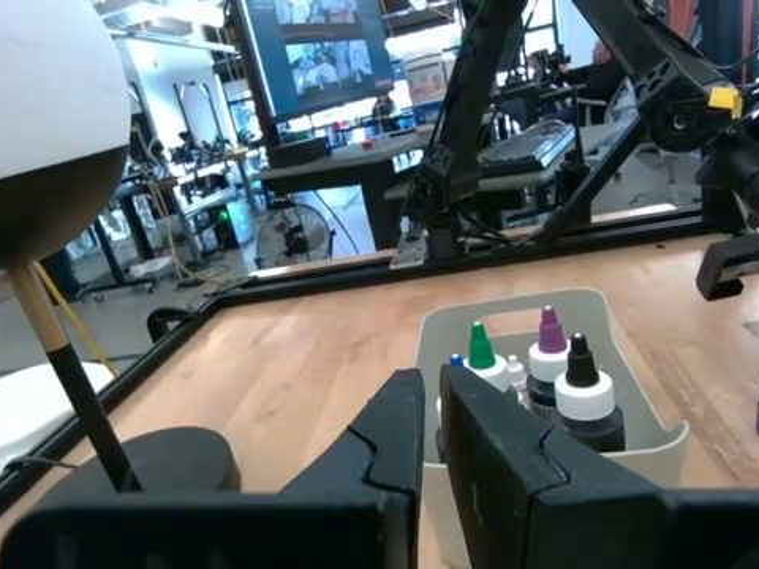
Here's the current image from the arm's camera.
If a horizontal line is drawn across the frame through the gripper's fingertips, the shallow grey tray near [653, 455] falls below it.
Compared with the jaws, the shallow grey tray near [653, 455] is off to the right.
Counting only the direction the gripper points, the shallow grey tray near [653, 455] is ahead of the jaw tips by 0.089 metres.
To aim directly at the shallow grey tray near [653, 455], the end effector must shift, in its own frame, down.
